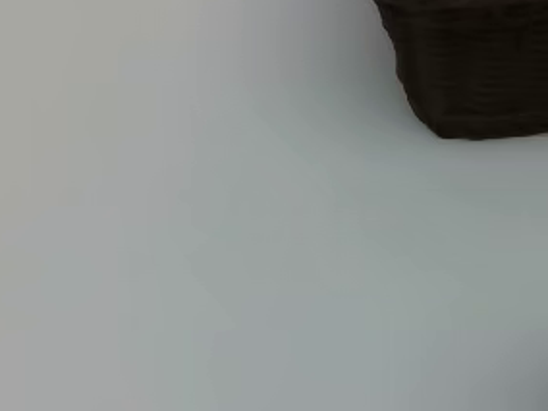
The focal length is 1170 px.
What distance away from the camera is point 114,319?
0.490 metres

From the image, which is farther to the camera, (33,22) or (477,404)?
(33,22)

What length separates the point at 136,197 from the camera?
54.0 cm

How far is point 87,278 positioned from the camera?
50.6 cm

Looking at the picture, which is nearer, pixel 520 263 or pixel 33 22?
pixel 520 263

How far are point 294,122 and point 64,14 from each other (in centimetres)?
14.7

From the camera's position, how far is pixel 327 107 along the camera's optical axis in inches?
22.81

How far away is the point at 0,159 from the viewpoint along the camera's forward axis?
1.844 feet

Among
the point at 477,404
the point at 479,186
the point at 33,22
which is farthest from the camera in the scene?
the point at 33,22

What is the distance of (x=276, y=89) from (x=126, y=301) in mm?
150

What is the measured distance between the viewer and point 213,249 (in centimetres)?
51.5

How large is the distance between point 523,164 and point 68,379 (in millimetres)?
230

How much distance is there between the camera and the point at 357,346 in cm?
47.4

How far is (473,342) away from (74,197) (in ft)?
0.634

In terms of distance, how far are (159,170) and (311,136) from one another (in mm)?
74

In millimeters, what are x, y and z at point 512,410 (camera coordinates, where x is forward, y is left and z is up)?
(449, -93, -80)

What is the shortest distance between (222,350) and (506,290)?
4.86 inches

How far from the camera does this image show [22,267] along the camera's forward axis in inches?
20.17

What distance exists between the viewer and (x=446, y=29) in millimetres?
492

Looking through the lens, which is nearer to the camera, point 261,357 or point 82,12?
point 261,357

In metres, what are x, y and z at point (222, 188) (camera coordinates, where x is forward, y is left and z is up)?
(0.543, 0.023, 0.008)

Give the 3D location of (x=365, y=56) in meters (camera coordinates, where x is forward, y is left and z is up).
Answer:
(0.607, -0.047, 0.076)

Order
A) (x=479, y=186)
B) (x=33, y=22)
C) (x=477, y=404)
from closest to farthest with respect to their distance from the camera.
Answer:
(x=477, y=404), (x=479, y=186), (x=33, y=22)
